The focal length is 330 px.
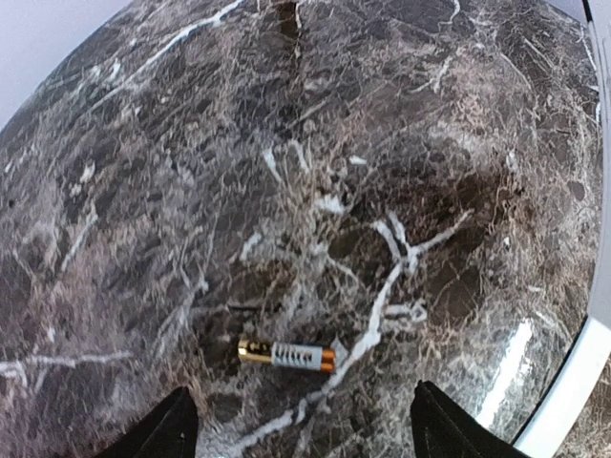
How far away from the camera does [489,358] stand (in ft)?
0.442

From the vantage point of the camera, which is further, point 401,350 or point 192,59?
point 192,59

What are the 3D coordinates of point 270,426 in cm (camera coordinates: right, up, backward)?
(-1.2, -9.0, -13.2)

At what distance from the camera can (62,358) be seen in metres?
0.147

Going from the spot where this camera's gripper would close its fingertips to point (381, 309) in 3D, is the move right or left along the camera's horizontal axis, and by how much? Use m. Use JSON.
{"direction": "right", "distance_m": 0.037}

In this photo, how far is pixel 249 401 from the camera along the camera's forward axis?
0.450ft

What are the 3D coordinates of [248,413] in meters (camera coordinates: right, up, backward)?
(-0.023, -0.085, -0.135)

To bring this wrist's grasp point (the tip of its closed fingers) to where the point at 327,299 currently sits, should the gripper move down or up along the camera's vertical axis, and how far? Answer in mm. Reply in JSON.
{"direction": "up", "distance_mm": 21}

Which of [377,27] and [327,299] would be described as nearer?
[327,299]

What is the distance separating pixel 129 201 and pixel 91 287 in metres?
0.056

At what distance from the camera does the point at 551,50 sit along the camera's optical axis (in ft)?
0.701

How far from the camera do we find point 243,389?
5.48 inches

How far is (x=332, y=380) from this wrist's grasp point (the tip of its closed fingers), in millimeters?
50

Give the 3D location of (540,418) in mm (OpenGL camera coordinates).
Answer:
(126, -98, -118)

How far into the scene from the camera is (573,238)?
15.1 centimetres

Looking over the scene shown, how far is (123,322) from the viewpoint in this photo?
15.4cm

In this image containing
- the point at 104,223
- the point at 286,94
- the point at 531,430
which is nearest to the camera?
the point at 531,430

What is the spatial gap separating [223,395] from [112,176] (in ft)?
0.492

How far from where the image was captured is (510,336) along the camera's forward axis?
0.137 m

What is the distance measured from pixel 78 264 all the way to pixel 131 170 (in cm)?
6.8

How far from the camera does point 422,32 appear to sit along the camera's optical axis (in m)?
0.219

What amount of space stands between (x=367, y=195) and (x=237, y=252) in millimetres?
74

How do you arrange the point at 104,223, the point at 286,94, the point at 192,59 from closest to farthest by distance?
the point at 104,223
the point at 286,94
the point at 192,59

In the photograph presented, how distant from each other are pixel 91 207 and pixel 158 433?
0.163 m

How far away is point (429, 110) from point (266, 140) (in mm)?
105

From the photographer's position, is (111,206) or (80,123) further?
(80,123)

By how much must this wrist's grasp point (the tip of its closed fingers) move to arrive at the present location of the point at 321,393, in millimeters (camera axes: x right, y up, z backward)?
(8, -20, -44)
